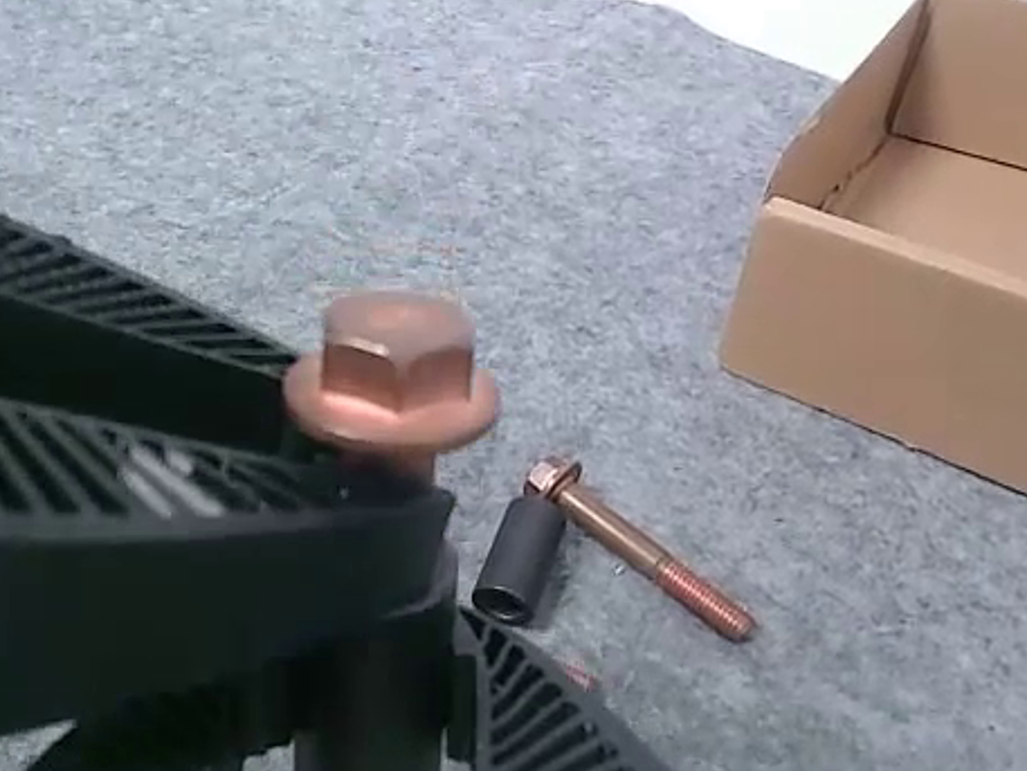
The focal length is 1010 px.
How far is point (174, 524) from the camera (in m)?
0.082
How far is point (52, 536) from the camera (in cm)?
7.2
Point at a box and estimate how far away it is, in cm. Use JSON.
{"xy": [931, 295], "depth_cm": 28.8}
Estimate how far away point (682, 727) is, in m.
0.262
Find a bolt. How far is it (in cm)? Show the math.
Pixel: (551, 475)
Edges: (536, 465), (753, 626)
Size in pixels = sqrt((753 - 536)**2 + (626 - 465)**2) = 270 px
Real size ~ 7.5 cm
Depth = focal length * real size / size in pixels = 1010 * 7.5 / 270 = 28.1 cm
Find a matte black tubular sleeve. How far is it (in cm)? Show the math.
Pixel: (517, 569)
Edges: (490, 547), (550, 571)
Size in pixels = sqrt((550 - 490)**2 + (571 - 547)**2) = 65 px
Real size ~ 1.8 cm
Depth = focal length * real size / size in pixels = 1010 * 1.8 / 65 = 28.0 cm
